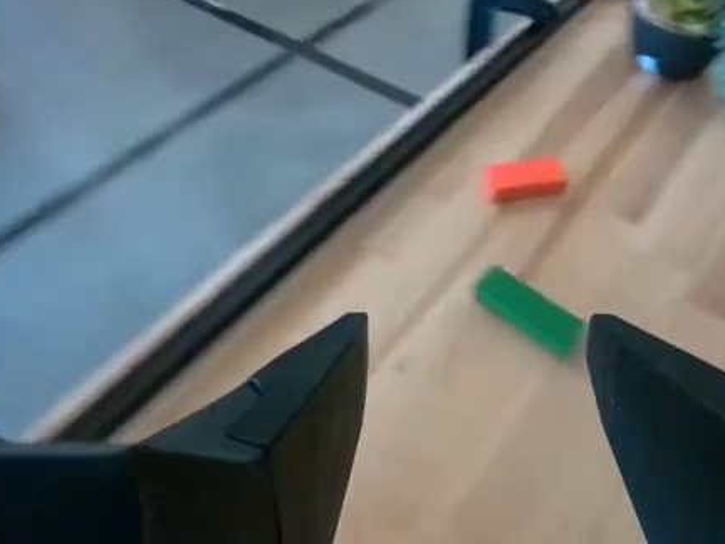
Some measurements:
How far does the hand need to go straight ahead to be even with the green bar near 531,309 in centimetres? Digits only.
22.8

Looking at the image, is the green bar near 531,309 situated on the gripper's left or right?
right

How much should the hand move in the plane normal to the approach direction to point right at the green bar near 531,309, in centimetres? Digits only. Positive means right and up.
[5.0, -10.7]

